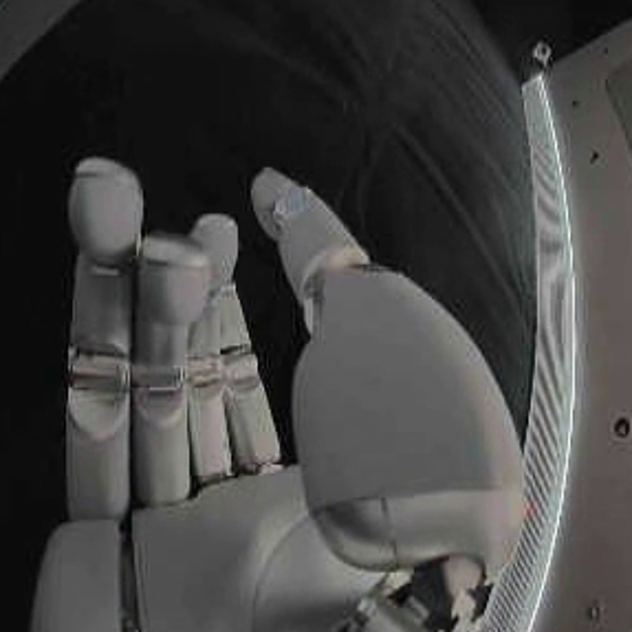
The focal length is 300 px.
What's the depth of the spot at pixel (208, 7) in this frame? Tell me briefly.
Looks like 58.3 centimetres.
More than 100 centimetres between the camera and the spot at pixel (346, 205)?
No
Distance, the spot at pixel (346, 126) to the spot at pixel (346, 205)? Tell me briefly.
~20.9 centimetres
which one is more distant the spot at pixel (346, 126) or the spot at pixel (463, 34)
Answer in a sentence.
The spot at pixel (463, 34) is farther.
